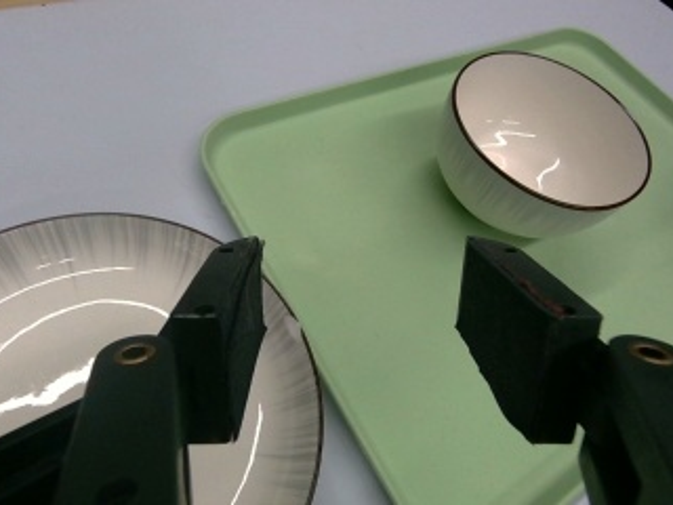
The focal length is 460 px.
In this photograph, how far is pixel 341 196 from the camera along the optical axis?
27.7 cm

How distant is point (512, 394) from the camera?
0.279 ft

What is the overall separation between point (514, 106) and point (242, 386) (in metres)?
0.276

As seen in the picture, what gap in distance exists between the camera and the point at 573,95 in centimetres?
28.4

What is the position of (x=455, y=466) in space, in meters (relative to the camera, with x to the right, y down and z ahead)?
(0.055, 0.099, 0.213)

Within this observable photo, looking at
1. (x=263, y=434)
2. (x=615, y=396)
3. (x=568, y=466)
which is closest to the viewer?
(x=615, y=396)

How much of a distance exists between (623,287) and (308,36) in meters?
0.281

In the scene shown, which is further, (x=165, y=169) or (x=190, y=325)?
(x=165, y=169)

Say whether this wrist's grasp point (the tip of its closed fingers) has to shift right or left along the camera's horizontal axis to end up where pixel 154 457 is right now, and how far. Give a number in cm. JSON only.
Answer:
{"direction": "left", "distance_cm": 2.6}

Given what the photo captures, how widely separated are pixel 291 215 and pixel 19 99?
17.7cm

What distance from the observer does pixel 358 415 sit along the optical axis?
214mm

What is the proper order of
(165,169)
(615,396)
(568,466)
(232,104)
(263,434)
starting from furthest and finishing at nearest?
(232,104) > (165,169) > (568,466) > (263,434) > (615,396)

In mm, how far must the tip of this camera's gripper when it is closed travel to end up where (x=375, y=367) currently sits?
127

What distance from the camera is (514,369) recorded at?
84 millimetres

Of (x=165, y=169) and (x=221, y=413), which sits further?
(x=165, y=169)

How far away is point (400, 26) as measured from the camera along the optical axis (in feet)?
1.258

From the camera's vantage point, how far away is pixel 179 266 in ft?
0.704

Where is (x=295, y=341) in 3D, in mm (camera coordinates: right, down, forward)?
(-18, 39, 199)

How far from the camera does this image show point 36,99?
26.4cm

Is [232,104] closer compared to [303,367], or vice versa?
[303,367]

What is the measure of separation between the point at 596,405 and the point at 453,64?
1.107 ft

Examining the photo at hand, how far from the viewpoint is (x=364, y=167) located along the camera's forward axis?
29.2 cm

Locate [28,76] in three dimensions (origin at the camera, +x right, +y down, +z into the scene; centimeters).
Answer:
(-19.1, -10.9, 27.1)

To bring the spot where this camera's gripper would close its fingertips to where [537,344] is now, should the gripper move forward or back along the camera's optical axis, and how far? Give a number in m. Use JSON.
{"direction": "back", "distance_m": 0.035}

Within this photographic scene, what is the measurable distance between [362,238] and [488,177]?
76 mm

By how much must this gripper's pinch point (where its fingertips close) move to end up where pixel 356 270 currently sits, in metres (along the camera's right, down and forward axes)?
(0.005, 0.003, 0.140)
